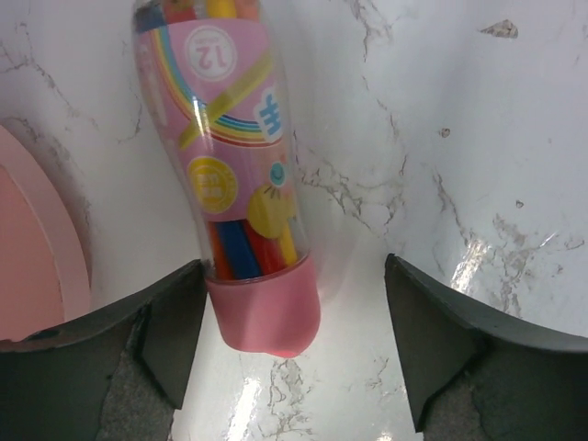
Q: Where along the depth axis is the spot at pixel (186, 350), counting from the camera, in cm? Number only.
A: 12.2
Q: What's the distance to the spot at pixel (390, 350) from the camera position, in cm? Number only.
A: 16.4
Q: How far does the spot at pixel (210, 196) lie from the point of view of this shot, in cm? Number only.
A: 11.6
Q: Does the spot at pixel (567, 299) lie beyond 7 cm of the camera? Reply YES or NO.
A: YES
